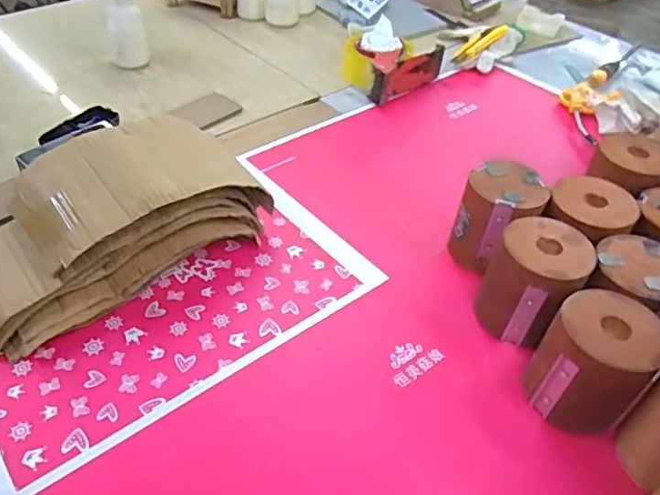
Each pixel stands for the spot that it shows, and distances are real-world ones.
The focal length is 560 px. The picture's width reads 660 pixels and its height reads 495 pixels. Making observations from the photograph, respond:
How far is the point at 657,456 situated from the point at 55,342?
0.507 meters

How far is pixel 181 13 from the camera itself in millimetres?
1072

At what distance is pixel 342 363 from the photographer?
0.529 m

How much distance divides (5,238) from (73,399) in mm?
180

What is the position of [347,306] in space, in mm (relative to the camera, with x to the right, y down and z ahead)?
(16, 60, 582)

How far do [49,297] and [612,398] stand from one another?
487 mm

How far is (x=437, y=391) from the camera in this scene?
1.711ft

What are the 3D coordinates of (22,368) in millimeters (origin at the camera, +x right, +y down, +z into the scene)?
(-279, 110, 486)

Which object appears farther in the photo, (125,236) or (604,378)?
(125,236)

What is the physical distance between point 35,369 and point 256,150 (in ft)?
1.326

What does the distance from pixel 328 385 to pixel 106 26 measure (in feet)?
2.353

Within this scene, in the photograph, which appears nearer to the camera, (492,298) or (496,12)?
(492,298)

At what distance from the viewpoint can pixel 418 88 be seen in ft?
2.966

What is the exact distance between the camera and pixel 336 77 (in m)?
0.982

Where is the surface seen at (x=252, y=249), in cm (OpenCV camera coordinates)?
(-8.8, 0.2, 62.6)

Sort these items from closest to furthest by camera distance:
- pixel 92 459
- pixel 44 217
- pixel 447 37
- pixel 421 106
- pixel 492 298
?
pixel 92 459, pixel 44 217, pixel 492 298, pixel 421 106, pixel 447 37

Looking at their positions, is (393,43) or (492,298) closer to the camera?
(492,298)

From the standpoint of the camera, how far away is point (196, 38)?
1009mm

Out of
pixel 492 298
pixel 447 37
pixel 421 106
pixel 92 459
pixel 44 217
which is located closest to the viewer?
pixel 92 459

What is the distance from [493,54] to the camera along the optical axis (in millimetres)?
975

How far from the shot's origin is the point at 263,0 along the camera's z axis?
3.378ft

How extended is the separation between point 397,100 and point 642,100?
13.11 inches

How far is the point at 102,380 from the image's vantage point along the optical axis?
0.490 metres
